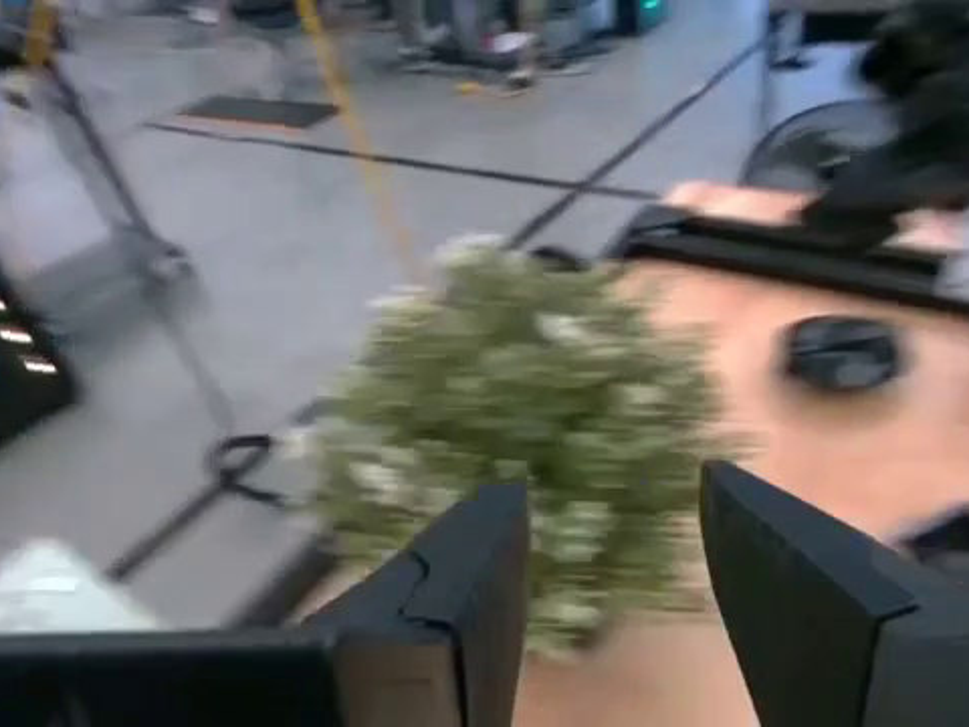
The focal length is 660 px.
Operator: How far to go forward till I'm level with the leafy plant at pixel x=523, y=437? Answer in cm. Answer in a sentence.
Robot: Only counting the approach direction, the leafy plant at pixel x=523, y=437 is forward of the fingertip plane by 10.6cm.
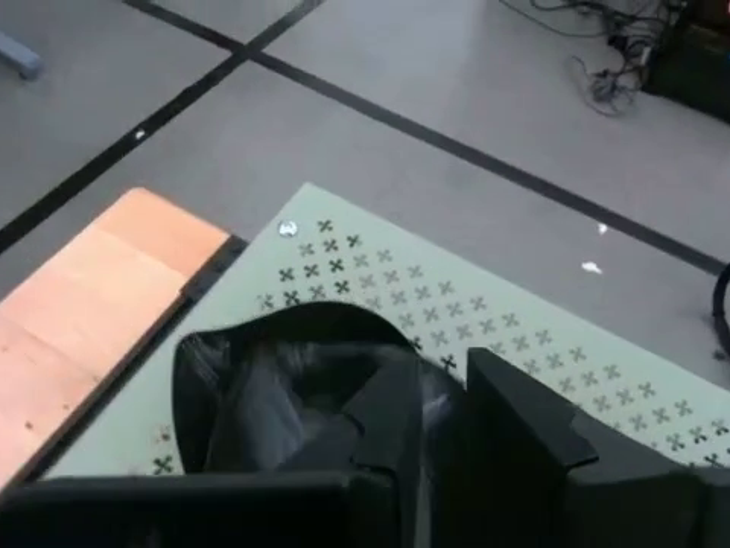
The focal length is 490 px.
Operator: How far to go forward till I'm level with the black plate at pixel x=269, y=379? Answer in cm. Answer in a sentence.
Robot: Only counting the approach direction, the black plate at pixel x=269, y=379 is forward of the fingertip plane by 5.3cm.
